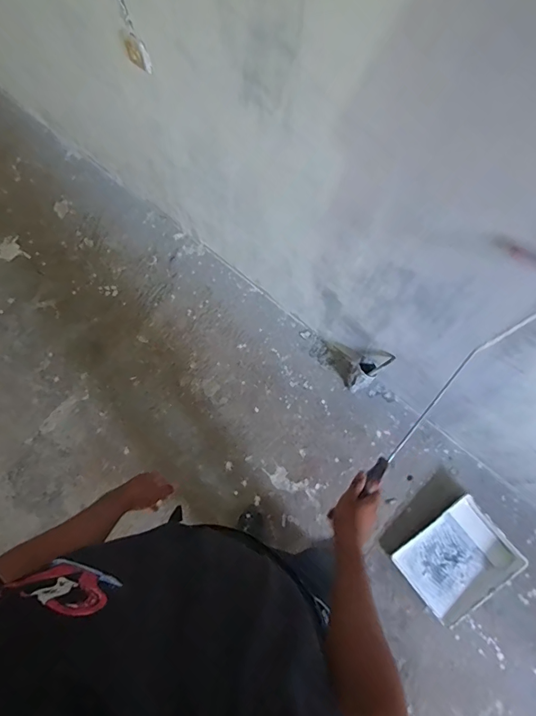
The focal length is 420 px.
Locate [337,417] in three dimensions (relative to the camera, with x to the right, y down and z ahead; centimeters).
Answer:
(25.9, 22.4, 157.7)

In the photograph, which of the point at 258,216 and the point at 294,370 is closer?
the point at 258,216

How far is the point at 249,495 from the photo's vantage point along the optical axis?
1.495 meters

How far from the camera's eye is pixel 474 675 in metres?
1.335

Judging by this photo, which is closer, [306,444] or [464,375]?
[464,375]

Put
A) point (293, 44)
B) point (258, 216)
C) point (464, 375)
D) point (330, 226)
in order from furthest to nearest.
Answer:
1. point (258, 216)
2. point (464, 375)
3. point (330, 226)
4. point (293, 44)

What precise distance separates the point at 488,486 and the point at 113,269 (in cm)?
167.3

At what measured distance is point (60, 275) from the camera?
5.767ft

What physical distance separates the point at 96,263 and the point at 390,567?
1609mm

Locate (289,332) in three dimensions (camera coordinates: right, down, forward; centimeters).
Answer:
(8.6, -10.2, 167.8)

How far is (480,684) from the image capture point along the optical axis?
1.332m

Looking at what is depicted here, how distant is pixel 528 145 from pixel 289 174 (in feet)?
1.774

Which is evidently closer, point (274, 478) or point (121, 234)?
point (274, 478)

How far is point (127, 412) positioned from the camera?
1.598m

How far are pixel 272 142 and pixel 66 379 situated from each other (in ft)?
3.851

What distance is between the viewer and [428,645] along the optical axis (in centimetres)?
136.0

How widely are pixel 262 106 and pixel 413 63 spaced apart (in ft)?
1.174

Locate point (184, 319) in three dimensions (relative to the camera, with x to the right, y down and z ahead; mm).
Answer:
(-340, -155, 1699)

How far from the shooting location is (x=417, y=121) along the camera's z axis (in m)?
0.725

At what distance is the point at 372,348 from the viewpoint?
1427mm

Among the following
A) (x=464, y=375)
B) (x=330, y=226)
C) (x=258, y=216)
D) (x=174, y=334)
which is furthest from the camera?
(x=174, y=334)

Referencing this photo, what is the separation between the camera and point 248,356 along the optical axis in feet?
5.449

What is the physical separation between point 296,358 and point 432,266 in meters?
0.791
